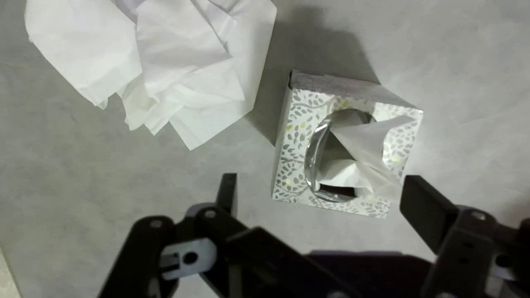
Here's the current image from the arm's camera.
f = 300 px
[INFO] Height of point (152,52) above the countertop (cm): 6.9
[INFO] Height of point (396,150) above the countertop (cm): 12.8
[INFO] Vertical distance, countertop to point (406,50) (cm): 0.0
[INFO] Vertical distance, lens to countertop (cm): 39.8
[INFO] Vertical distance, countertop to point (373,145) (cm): 18.5
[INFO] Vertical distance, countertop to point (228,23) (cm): 1.5
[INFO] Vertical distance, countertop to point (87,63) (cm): 4.7
